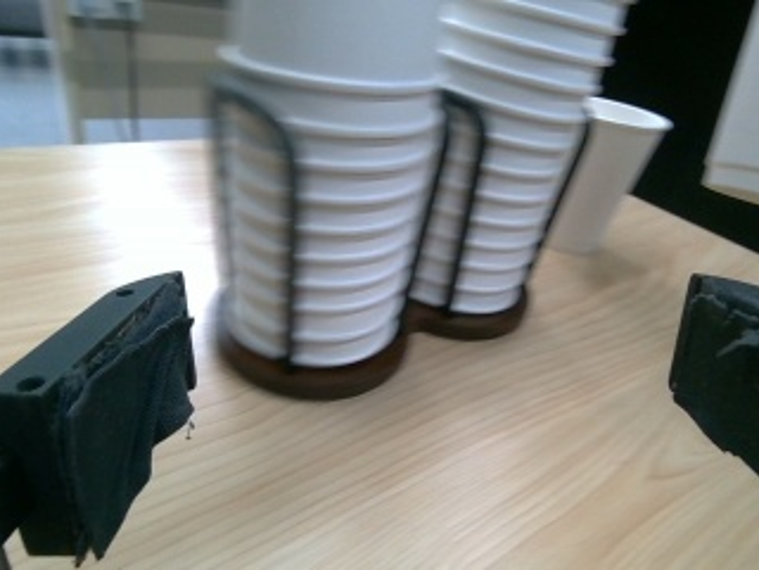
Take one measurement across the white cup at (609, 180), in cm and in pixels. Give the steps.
True span ≈ 12.2 cm
Edges: (588, 253), (631, 108)
Span in the image = sqrt((631 - 588)^2 + (253 - 108)^2) = 151 px
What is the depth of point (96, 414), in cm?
6.4
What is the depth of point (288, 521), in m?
0.187
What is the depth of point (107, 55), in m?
1.378
